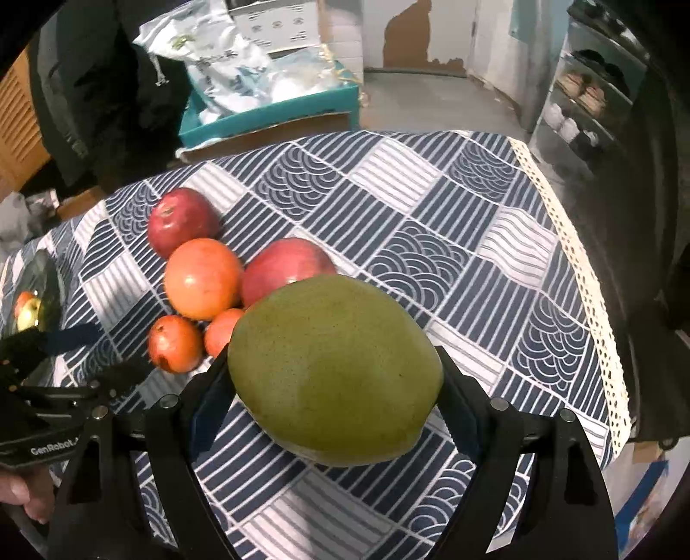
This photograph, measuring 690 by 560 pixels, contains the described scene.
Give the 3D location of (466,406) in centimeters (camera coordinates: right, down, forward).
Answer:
(4.3, 4.1, 7.1)

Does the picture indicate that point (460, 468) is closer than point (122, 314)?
Yes

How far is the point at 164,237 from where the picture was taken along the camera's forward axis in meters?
0.193

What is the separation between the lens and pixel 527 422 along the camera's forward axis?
0.200 ft

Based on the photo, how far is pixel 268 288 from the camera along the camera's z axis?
15.3 cm

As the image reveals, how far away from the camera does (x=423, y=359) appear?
0.085m

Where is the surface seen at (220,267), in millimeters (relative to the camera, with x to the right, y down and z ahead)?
(-82, -8, 181)

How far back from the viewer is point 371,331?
8.2 centimetres

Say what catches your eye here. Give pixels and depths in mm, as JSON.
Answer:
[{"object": "green mango", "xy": [335, 369], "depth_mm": 77}, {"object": "tablecloth", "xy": [453, 241], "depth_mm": 226}]

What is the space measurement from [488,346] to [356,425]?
0.519 ft

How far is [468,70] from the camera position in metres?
1.157

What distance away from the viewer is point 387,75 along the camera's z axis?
1.199 m

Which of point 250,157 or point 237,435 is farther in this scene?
point 250,157

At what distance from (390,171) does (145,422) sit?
0.279 metres

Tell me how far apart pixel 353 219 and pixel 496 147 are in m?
0.208

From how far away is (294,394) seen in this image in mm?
76

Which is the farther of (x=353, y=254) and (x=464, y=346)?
(x=353, y=254)

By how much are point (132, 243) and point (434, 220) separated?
0.335m
